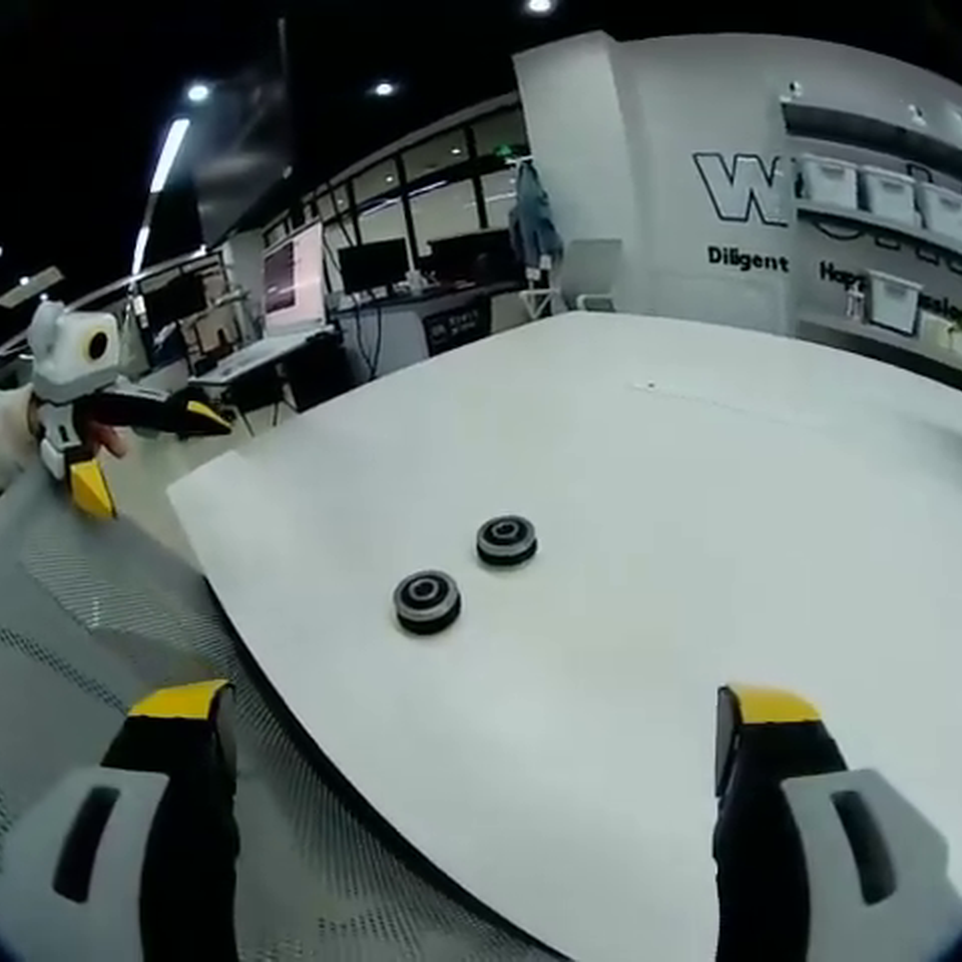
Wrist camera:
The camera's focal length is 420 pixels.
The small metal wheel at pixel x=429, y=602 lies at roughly 25.7 centimeters from the camera.
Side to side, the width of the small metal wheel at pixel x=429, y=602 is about 4.2 centimeters.
